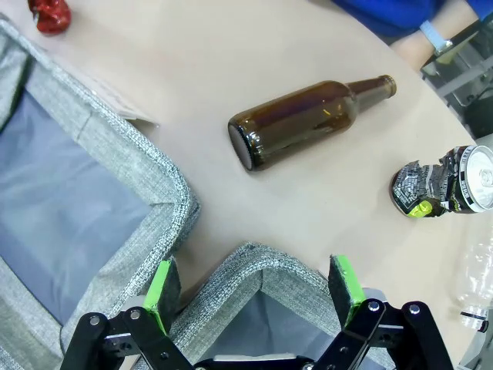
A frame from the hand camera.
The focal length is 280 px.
If the brown bottle @ (269, 131) were slid straight toward the can @ (456, 185), would it move left or right across the image?
right
An instruction says 'move ___ from the can @ (456, 185) to reach the brown bottle @ (269, 131)' in the camera's view. Which word would make it wrong, left or right?
right
